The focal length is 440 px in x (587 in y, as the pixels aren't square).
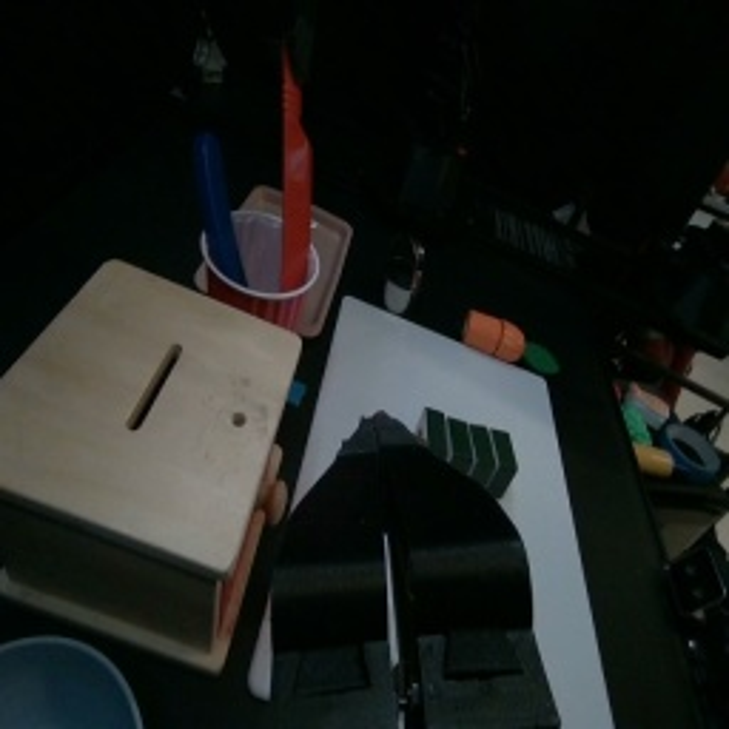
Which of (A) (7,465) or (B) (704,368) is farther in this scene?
(B) (704,368)

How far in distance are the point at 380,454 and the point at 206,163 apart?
287mm

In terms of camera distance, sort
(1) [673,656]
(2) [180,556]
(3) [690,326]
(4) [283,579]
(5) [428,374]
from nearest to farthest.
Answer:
(4) [283,579], (2) [180,556], (1) [673,656], (5) [428,374], (3) [690,326]

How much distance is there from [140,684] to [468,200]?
79.3cm

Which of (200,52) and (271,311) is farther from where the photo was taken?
(200,52)

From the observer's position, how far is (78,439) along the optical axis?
0.746 feet

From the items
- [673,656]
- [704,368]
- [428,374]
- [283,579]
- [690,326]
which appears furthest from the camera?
[704,368]

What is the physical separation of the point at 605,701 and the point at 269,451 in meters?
0.310

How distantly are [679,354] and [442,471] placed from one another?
5.728 feet

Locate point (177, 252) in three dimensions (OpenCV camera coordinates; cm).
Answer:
(-22.2, -10.7, 52.0)

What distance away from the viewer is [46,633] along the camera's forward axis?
273 millimetres

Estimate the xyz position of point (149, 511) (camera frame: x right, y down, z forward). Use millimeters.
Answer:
(-107, 52, 217)

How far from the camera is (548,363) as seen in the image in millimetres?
596

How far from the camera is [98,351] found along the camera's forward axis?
26.0 centimetres

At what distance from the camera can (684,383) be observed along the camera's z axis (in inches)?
58.04

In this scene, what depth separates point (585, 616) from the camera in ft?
1.277

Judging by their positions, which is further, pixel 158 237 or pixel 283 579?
pixel 158 237

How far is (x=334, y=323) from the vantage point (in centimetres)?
52.5

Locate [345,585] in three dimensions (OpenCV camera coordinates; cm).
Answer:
(-0.3, 2.8, 7.6)

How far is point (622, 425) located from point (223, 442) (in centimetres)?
52.5

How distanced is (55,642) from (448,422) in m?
0.308

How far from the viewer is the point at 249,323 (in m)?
0.307

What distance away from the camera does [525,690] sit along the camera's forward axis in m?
0.064
